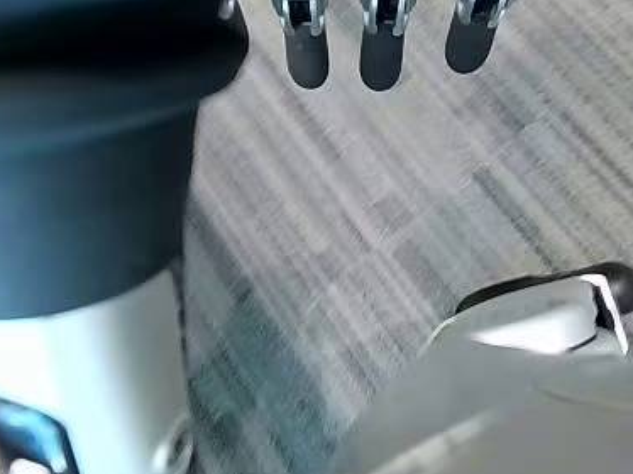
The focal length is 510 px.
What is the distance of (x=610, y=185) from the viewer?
0.502 meters

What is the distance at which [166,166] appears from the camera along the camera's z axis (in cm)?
7.2

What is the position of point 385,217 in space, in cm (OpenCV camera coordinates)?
(7.7, -2.2, 56.8)

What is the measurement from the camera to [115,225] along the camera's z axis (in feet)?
0.233

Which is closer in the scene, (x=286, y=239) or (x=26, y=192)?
(x=26, y=192)

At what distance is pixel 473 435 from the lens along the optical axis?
0.178 metres

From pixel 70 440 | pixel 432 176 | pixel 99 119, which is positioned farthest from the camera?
pixel 432 176

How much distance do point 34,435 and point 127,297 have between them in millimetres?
29

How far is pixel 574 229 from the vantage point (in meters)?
0.508

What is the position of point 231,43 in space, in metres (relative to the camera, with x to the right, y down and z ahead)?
(-0.011, -0.025, 0.064)

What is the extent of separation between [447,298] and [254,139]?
29.3 centimetres

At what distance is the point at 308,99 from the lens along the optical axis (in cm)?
61.0

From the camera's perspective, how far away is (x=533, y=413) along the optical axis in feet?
0.586

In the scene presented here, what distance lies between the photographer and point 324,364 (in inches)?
22.42

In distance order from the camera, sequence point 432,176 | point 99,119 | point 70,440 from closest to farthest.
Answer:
point 99,119 → point 70,440 → point 432,176

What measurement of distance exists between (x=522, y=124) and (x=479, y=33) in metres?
0.423

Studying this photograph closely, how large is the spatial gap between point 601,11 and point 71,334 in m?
0.613

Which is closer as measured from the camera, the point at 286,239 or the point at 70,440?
the point at 70,440

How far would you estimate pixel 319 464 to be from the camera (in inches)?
21.97

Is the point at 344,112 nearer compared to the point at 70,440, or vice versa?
the point at 70,440

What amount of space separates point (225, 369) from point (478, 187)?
0.349m

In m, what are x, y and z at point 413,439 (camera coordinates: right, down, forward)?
(0.036, 0.075, 0.192)

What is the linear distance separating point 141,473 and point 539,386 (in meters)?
0.154
